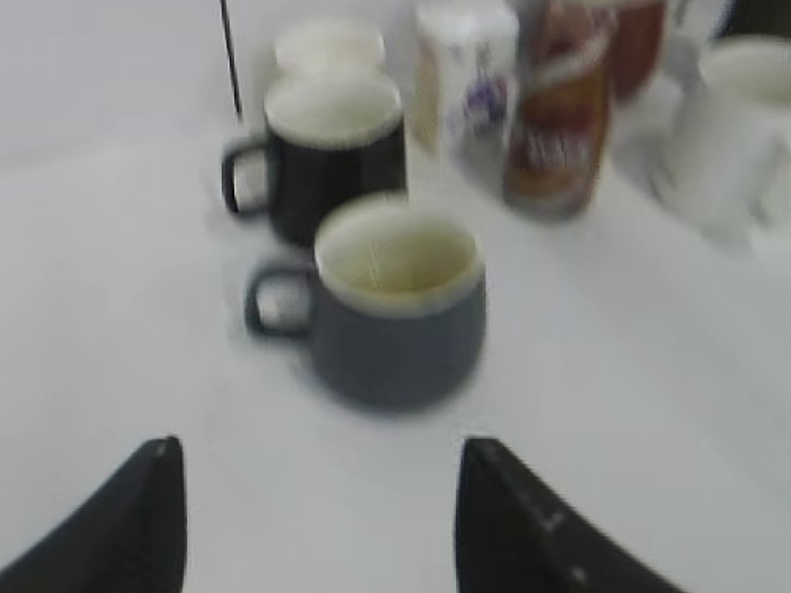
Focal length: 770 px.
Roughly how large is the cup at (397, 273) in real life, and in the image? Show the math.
Real size ~ 9.9 cm
Endpoints: (324, 379), (439, 214)
Size in the image = sqrt((439 - 324)**2 + (379 - 214)**2) = 201 px
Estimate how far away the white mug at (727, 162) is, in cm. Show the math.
Real size ~ 11.6 cm
Endpoints: (727, 41), (727, 235)
Size in the image = 235 - 41 = 194 px
Depth = focal length * real size / size in the image = 770 * 11.6 / 194 = 46.0 cm
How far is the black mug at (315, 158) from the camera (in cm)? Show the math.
Real size ~ 10.6 cm
Endpoints: (224, 165), (405, 153)
Size in the image = sqrt((405 - 224)**2 + (165 - 153)**2) = 181 px
Depth = focal length * real size / size in the image = 770 * 10.6 / 181 = 45.1 cm
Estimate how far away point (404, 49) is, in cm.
61.9
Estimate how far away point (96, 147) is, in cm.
58.6
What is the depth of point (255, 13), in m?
0.56
